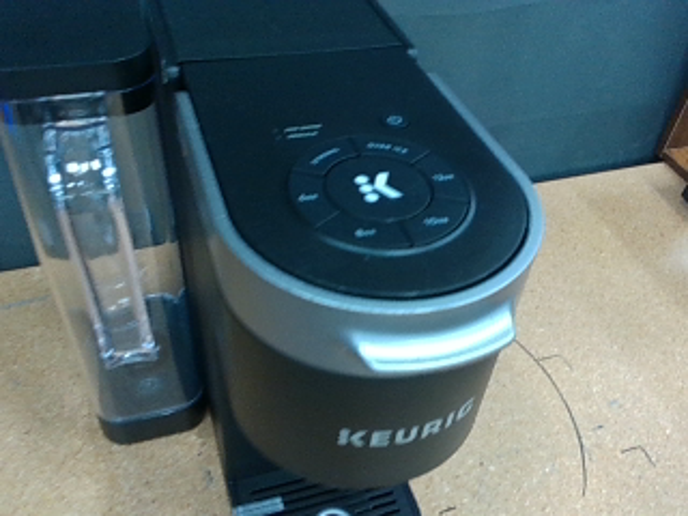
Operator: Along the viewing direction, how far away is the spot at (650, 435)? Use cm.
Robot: 53.5
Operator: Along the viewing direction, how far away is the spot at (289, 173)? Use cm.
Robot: 24.0
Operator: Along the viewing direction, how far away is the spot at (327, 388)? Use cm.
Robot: 22.6
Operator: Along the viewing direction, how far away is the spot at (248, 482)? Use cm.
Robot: 44.5
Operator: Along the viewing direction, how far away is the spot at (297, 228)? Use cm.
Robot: 21.8
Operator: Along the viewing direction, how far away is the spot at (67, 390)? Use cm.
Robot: 51.9
